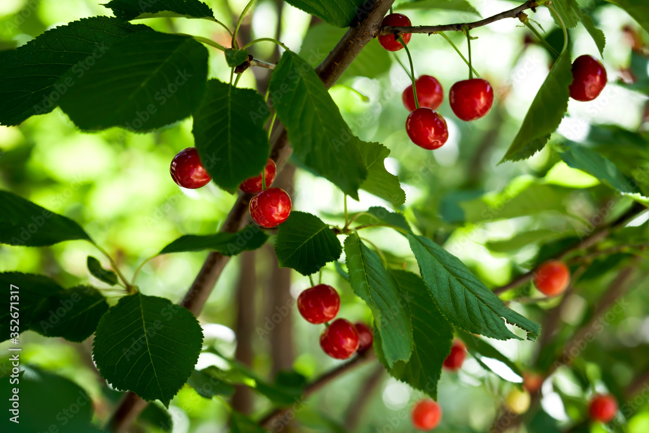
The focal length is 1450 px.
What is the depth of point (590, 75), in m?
0.66
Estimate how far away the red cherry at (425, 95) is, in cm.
70.4
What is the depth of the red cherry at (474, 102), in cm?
66.2
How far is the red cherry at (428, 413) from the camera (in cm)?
99.2
